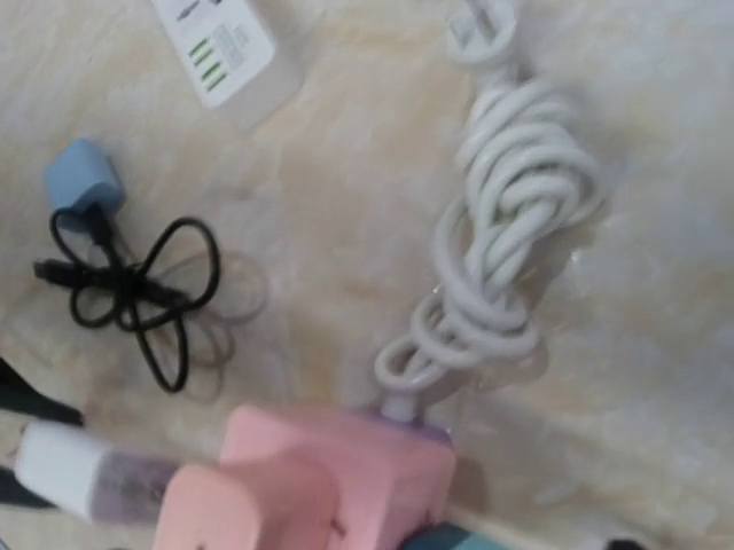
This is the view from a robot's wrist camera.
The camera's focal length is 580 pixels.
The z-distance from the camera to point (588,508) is 0.21 m.
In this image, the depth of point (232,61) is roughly 0.29 m.
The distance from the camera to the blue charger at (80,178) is 0.33 m.
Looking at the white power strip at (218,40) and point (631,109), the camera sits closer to point (631,109).
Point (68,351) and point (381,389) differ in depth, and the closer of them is point (381,389).
